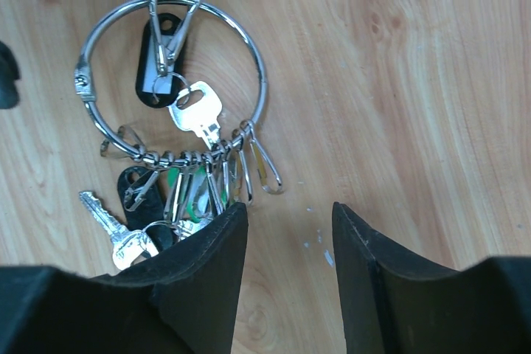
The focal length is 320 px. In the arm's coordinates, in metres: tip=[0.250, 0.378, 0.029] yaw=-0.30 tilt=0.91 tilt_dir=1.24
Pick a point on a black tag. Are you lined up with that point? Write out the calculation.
Black tag: at (168, 85)
Spot straight below the gripper: (278, 211)
Error right in the picture ≈ -0.054 m
Error up in the picture ≈ 0.063 m
Picture right, in the arm's axes = (cos(yaw), sin(yaw)) = (cos(-0.30), sin(-0.30)) = (0.955, -0.296)
Picture up, in the arm's axes = (-sin(yaw), cos(yaw)) = (0.296, 0.955)
Move = error right × picture right + error up × picture up = -0.054 × (0.955, -0.296) + 0.063 × (0.296, 0.955) = (-0.033, 0.076) m
New position = tip + move = (0.250, 0.378) + (-0.033, 0.076) = (0.217, 0.454) m
Distance to move = √((-0.033)² + 0.076²) = 0.083 m
Lined up (within 0.02 m)? 0.083 ≥ 0.02, so no
